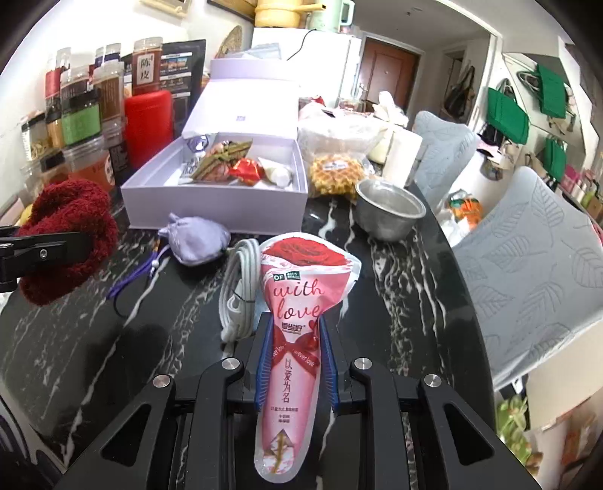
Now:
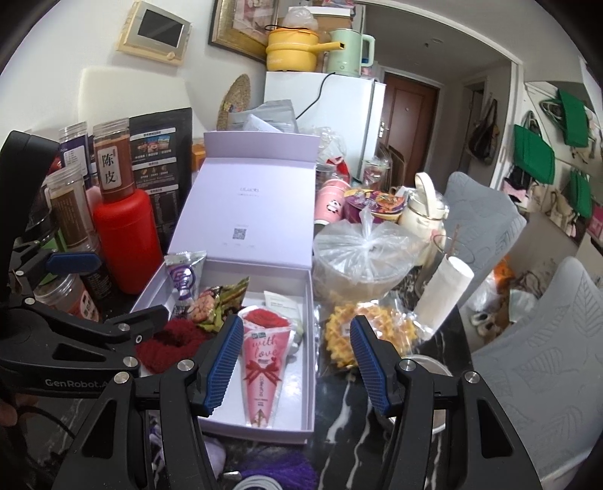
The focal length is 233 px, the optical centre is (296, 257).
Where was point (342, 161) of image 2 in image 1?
[319, 97]
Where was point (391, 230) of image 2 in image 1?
[356, 116]
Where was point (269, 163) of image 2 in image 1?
[262, 81]
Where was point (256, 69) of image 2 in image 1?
[246, 25]
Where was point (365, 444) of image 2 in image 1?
[352, 244]
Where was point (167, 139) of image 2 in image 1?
[185, 60]
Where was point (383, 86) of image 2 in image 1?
[359, 40]
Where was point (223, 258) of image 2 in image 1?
[228, 132]
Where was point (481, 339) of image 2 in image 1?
hidden
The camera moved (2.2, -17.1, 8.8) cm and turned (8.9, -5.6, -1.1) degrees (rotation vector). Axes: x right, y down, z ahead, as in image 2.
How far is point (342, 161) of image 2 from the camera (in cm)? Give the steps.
In image 1: (319, 97)
Lens distortion: too large to triangulate
Estimated depth ≈ 70.8 cm
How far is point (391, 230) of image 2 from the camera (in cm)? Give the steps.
In image 1: (356, 116)
Lens distortion: too large to triangulate
Estimated depth ≈ 32.0 cm
